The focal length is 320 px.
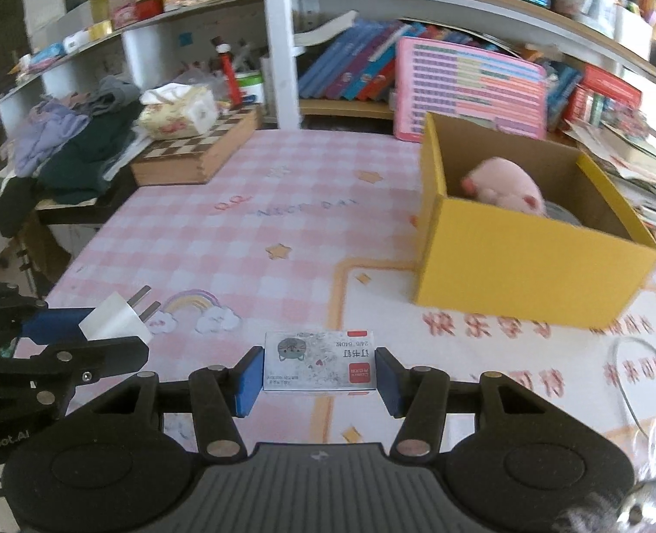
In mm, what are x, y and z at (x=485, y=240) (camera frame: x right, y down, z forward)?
(120, -21, 227)

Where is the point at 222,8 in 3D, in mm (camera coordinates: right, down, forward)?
(-286, -733, 664)

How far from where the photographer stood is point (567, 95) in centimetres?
50.8

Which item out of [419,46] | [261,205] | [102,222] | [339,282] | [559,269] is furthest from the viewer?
[419,46]

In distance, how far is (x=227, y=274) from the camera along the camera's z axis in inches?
12.99

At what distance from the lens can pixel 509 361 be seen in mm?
248

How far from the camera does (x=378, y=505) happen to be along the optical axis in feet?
0.132

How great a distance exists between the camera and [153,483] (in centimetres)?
4.0

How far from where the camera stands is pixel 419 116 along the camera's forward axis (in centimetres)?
55.2

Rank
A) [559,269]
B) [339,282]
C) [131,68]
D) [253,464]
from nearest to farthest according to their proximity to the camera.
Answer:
[253,464] < [559,269] < [339,282] < [131,68]

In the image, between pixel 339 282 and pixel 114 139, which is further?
pixel 114 139

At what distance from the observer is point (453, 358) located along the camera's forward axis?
0.255 metres

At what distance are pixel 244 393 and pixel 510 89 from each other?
68.6 centimetres

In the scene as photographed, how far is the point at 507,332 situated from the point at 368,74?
1.883 feet

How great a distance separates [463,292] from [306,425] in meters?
0.174

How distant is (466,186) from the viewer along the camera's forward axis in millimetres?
350

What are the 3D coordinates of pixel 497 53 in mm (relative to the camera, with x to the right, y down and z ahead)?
(342, -429, 478)

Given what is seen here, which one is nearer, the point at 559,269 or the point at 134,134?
the point at 559,269

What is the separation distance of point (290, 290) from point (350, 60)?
0.537 m

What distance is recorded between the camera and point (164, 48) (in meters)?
0.685

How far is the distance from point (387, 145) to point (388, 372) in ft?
1.710

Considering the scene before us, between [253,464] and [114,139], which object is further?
[114,139]

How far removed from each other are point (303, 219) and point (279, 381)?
0.287m
